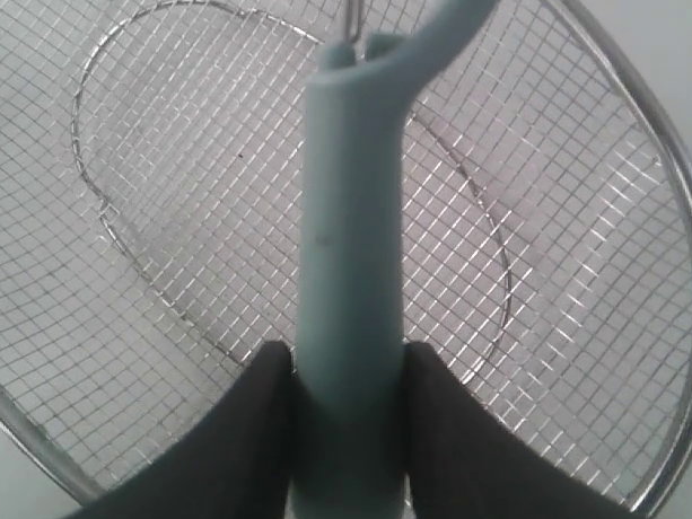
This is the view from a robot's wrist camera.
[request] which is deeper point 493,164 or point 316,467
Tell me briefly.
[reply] From the camera's viewpoint, the farther of point 493,164 and point 316,467 is point 493,164.
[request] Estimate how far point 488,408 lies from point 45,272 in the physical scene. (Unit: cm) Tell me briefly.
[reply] Point 488,408 lies at a distance from point 45,272 of about 19.6 cm.
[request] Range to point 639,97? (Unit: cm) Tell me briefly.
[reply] From the lens, point 639,97 is about 14.7 cm away.
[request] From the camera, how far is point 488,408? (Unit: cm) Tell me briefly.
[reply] Point 488,408 appears at a camera distance of 21.0 cm.
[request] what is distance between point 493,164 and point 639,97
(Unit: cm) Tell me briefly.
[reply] Straight-line distance, point 493,164 to point 639,97: 6.4 cm.
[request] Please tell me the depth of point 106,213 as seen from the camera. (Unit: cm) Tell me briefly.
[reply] Looking through the camera, point 106,213 is about 24.3 cm away.
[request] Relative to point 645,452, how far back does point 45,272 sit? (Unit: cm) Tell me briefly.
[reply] Compared with point 645,452, point 45,272 is farther from the lens by 4.8 cm.
